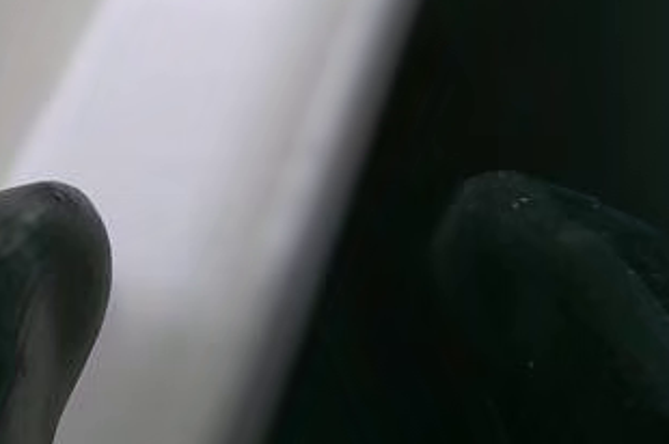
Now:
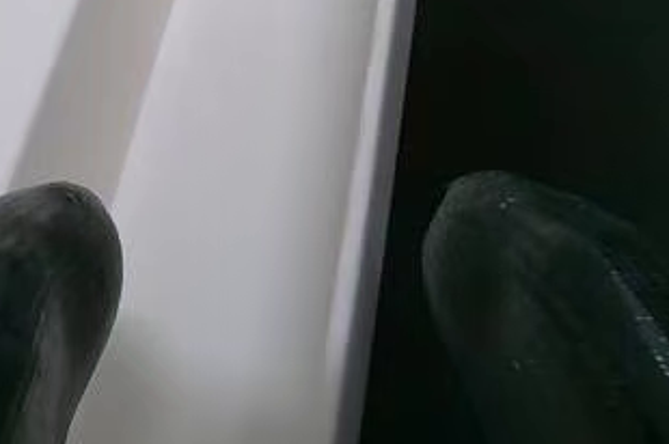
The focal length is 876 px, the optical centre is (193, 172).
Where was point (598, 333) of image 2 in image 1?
on the gripper
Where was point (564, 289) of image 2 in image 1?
on the gripper
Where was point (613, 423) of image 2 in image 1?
on the gripper
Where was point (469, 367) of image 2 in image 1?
on the gripper
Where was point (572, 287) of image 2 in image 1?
on the gripper
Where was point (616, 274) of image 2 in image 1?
on the gripper
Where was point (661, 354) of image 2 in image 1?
on the gripper
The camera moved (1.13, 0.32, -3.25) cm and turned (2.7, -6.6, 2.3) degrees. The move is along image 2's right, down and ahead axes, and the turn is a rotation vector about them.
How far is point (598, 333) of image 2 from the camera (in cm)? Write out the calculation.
Match in image 1: it moves with the camera, so can't triangulate
Depth ≈ 6.7 cm
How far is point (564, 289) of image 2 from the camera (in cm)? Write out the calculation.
Match in image 1: it moves with the camera, so can't triangulate
Depth ≈ 7.2 cm
